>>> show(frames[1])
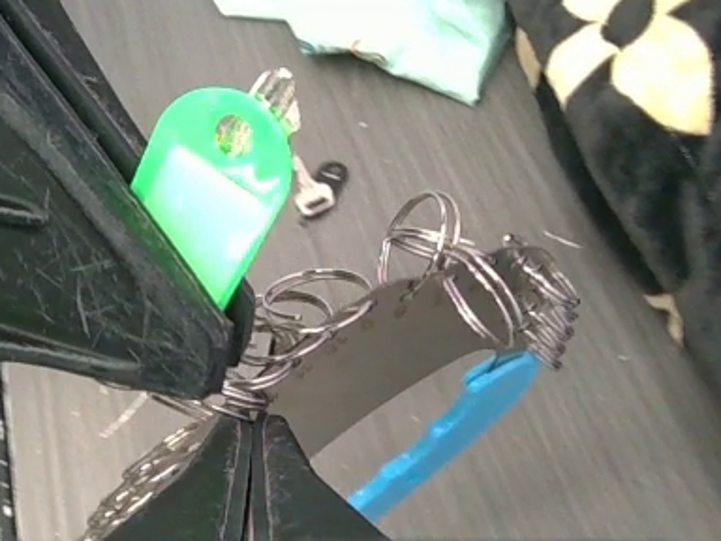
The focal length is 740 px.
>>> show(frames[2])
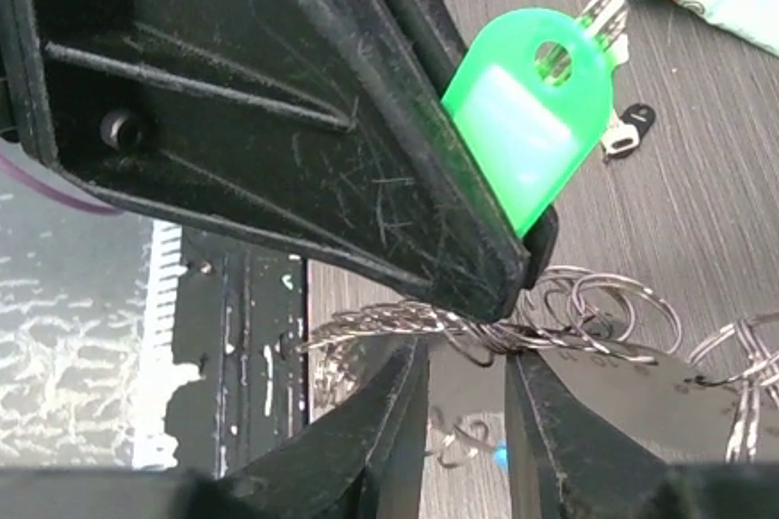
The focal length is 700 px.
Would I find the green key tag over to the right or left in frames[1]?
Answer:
left
